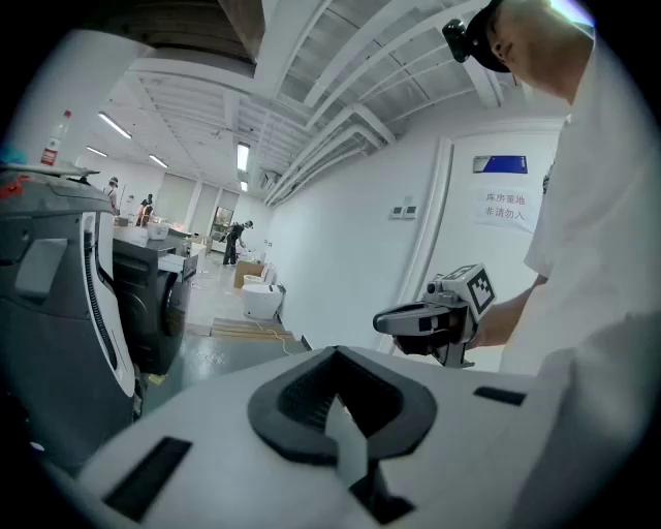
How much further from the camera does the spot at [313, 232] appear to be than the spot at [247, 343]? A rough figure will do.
73 centimeters.
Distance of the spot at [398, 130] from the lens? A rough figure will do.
108 centimeters.
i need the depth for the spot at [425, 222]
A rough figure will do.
81 centimeters.
